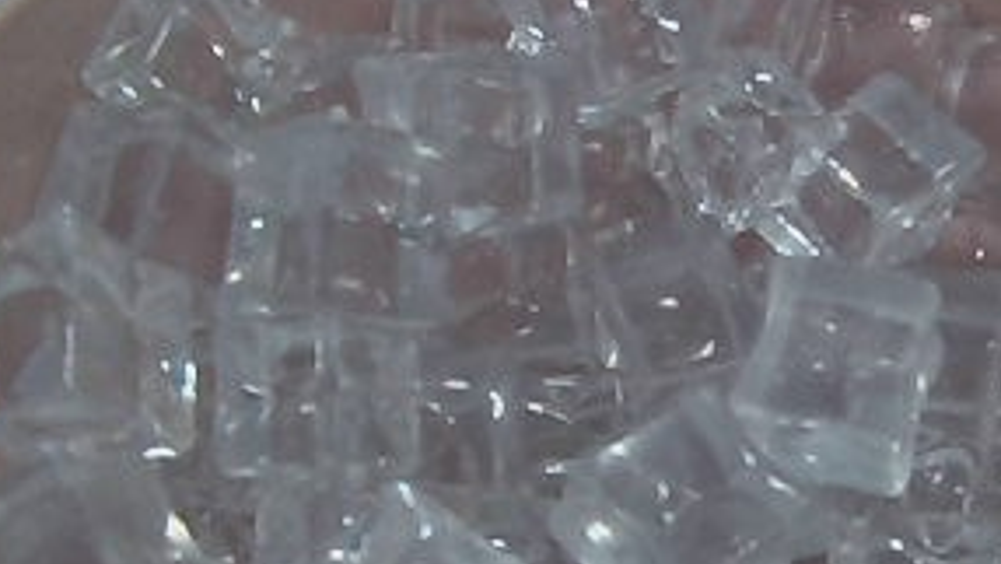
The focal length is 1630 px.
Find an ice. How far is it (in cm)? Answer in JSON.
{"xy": [831, 383], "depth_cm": 20.1}
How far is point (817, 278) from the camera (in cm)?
21.1
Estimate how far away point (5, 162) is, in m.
0.19
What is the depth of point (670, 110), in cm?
22.7
